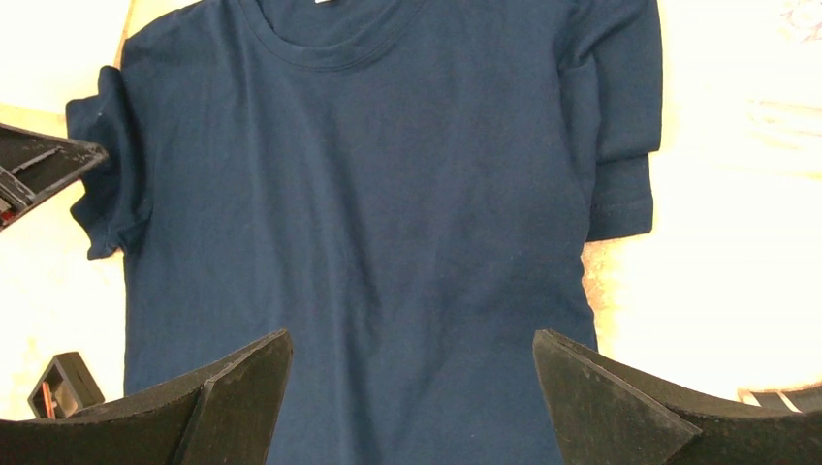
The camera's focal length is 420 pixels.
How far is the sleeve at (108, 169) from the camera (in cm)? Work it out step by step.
True size ≈ 19.2 cm
Edge pixels: (103, 68), (113, 253)
Apparent size = sqrt((113 - 103)^2 + (253 - 68)^2) = 185 px
Depth = focal length * true size / apparent size = 420 * 19.2 / 185 = 43.6 cm
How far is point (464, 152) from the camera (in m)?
0.282
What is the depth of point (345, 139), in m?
0.321
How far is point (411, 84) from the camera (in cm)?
30.1
